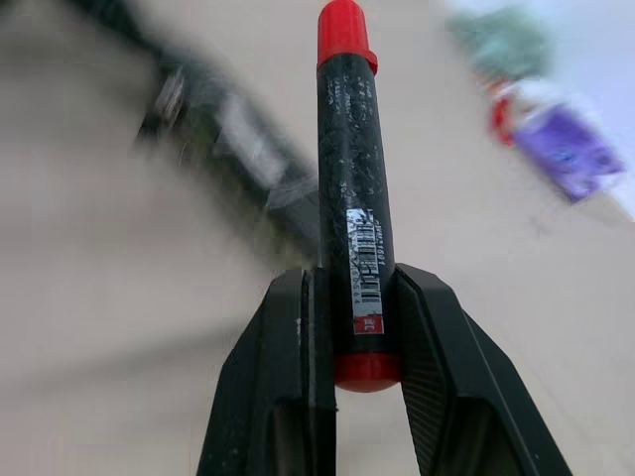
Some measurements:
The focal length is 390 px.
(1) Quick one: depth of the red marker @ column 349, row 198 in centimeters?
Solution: 9.3
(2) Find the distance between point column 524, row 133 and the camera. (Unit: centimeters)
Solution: 51.2
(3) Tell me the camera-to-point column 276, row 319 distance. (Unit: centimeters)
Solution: 6.9
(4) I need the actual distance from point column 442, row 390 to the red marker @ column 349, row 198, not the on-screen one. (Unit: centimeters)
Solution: 4.7
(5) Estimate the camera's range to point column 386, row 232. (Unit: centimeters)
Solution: 9.2
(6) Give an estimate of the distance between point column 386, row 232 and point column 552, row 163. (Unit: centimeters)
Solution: 50.8
